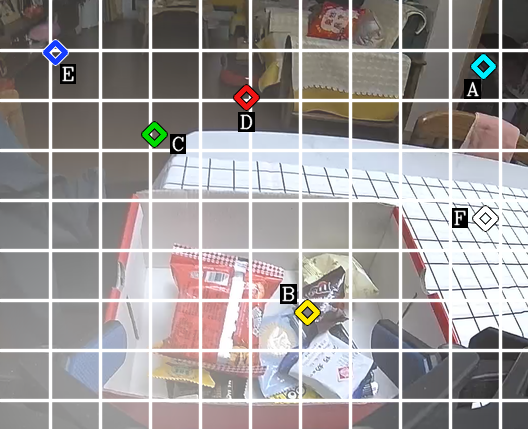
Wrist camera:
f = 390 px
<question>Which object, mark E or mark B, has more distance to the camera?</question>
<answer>Of mark E and mark B, the one sitting further away is mark E.</answer>
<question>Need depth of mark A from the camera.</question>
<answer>Looking through the camera, mark A is about 10.3 ft away.</answer>
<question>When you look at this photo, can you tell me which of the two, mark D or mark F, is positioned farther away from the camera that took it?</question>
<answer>Between mark D and mark F, the one lying at greater depth is mark D.</answer>
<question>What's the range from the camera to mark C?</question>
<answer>The camera sees mark C at a depth of 6.8 ft.</answer>
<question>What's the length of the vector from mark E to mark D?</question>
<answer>The distance from mark E to mark D is 6.9 ft.</answer>
